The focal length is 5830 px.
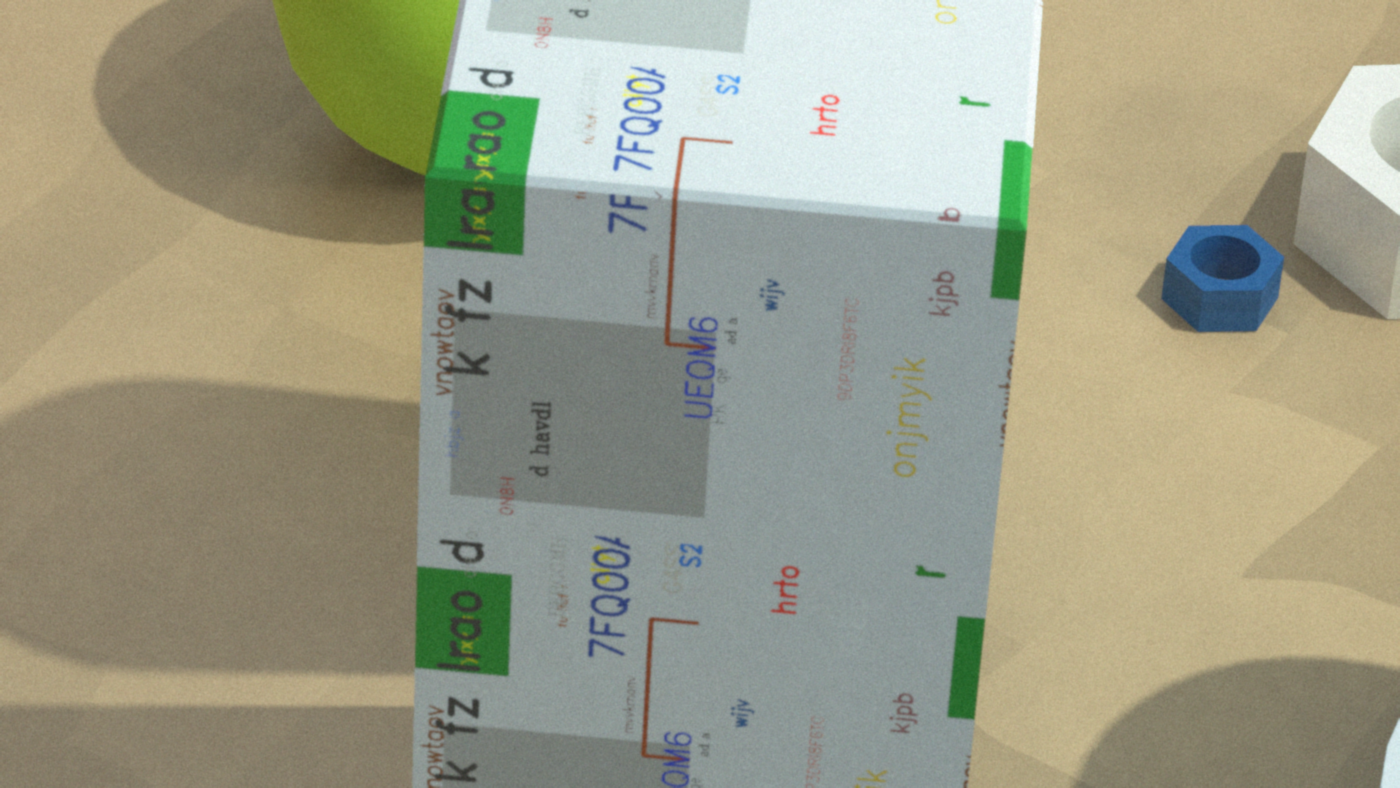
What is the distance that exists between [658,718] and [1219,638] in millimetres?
245

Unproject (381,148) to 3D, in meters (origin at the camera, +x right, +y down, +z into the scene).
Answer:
(-0.049, -0.038, 0.904)

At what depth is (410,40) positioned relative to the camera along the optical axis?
2.898ft

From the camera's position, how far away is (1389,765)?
26.23 inches

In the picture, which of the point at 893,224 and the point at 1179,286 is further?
the point at 1179,286

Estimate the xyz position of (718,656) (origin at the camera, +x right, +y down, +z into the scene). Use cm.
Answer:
(0.2, 2.8, 61.2)

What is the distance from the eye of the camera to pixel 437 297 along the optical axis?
583 millimetres

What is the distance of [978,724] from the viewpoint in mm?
833

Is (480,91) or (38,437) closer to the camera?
(480,91)

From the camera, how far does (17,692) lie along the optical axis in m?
0.829

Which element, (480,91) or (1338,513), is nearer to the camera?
(480,91)

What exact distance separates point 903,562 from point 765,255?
4.2 centimetres

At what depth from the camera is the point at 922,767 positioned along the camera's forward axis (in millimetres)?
619

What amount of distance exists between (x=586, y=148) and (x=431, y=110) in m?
0.314

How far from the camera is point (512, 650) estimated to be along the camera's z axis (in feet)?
2.013

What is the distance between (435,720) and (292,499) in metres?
0.245

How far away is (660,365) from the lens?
587mm

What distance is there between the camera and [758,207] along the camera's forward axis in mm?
572

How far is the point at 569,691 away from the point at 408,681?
220mm

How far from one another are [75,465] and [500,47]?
0.291 metres

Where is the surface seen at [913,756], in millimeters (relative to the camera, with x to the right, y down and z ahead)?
(23, 38, 618)
